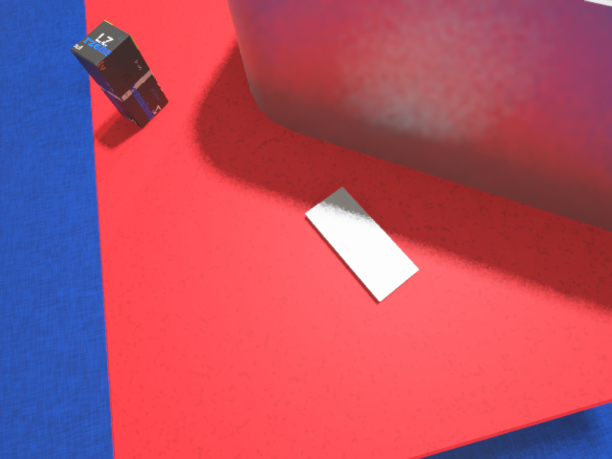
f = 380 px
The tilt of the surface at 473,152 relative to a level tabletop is 90°.
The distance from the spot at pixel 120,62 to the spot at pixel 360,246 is 20 cm.
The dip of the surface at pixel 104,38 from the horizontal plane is 0°.
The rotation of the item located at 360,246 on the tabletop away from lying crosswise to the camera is 52°.
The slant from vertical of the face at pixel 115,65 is 0°.
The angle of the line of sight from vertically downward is 21°.
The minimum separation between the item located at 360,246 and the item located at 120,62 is 15 cm.
